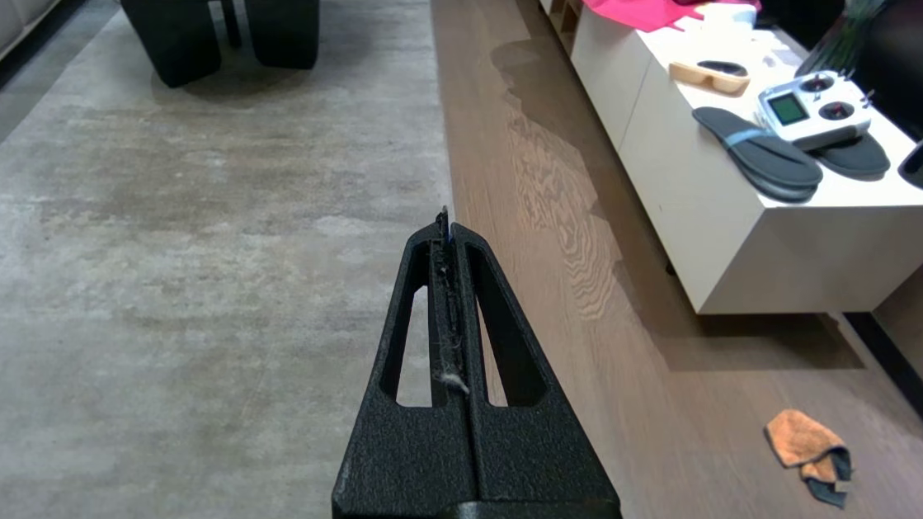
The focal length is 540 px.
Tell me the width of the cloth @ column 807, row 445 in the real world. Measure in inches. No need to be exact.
Edge to edge, the cloth @ column 807, row 445 spans 4 inches.

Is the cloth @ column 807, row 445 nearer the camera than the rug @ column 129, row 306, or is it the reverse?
Between the cloth @ column 807, row 445 and the rug @ column 129, row 306, the one closer to the camera is the cloth.

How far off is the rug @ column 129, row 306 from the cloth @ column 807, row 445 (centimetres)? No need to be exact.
The distance from the cloth @ column 807, row 445 to the rug @ column 129, row 306 is 144 centimetres.

